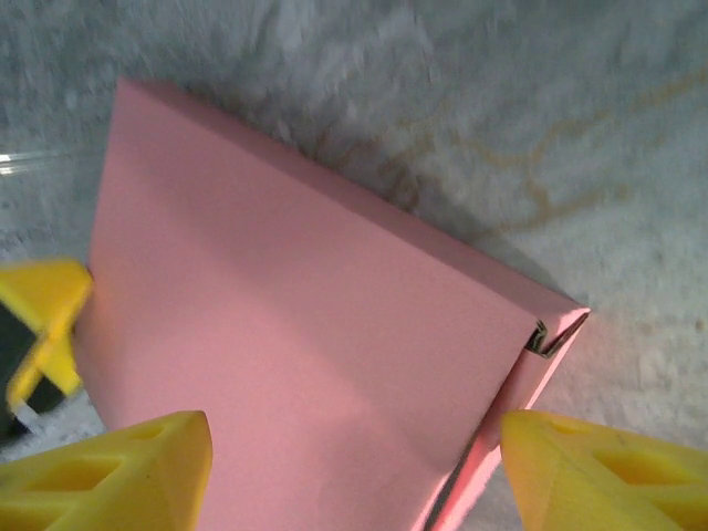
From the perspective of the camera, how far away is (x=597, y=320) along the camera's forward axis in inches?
3.92

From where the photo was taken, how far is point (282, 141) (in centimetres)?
16.1

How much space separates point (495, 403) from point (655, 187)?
5.4 centimetres

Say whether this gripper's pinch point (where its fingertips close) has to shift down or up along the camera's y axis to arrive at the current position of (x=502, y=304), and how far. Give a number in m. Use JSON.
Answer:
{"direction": "up", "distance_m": 0.028}

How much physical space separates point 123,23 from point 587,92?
239 mm

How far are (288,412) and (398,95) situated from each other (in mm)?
97

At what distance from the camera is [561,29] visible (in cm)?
8.8

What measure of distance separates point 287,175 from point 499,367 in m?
0.075

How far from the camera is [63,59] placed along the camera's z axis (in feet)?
1.017

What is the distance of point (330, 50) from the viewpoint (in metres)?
0.132

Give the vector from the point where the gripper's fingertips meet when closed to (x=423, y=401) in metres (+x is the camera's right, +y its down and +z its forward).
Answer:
(0.015, -0.004, 0.006)

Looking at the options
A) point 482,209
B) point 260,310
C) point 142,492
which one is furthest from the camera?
point 260,310

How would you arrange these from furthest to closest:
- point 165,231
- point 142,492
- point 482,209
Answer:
point 165,231, point 482,209, point 142,492

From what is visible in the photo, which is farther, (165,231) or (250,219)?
(165,231)

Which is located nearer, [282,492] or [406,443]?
[406,443]

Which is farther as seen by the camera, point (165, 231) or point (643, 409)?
point (165, 231)

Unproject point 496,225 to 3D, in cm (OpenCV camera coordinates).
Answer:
(3.6, -1.1, 11.1)

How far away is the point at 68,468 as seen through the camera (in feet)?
0.231

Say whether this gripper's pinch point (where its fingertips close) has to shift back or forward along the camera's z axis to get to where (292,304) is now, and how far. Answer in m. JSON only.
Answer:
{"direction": "forward", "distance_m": 0.030}

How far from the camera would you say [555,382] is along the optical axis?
0.366ft

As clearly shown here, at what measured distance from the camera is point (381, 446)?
10.8 cm

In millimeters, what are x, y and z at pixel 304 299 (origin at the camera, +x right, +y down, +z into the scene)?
(-14, 9, 120)

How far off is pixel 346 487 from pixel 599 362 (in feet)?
0.238

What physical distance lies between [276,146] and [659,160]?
0.113 meters

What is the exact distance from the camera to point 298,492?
13.0 centimetres

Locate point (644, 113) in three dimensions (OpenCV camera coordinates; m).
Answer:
(0.056, -0.029, 0.082)

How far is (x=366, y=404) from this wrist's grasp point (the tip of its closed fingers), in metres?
0.017
